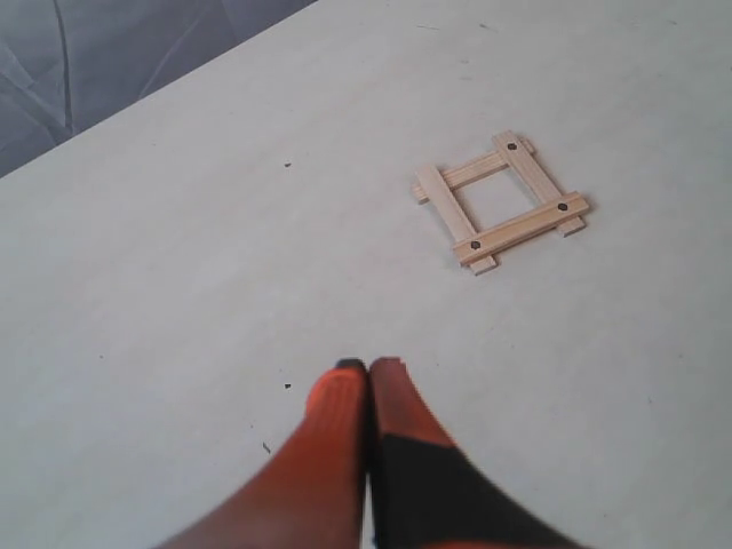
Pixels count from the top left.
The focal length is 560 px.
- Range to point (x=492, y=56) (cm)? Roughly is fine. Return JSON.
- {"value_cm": 57}
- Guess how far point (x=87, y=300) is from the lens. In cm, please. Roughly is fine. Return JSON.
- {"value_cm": 46}
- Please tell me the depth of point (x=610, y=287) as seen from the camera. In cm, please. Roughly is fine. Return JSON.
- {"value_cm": 41}
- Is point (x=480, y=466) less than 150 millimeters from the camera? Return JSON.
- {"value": false}
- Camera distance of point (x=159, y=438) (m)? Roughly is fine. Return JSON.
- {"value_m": 0.39}
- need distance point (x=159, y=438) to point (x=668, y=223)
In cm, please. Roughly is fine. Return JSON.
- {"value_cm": 40}
